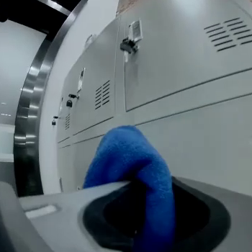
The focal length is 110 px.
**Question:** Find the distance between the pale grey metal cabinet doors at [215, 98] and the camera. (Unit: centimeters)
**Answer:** 9.4 cm

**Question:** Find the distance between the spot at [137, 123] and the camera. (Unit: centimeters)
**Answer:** 17.9 cm

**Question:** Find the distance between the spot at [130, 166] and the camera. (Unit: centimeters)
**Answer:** 8.8 cm

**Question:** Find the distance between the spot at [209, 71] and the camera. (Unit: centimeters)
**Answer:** 10.0 cm

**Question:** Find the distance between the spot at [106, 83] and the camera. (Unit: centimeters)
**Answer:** 27.2 cm

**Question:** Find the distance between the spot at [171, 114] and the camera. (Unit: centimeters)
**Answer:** 13.6 cm

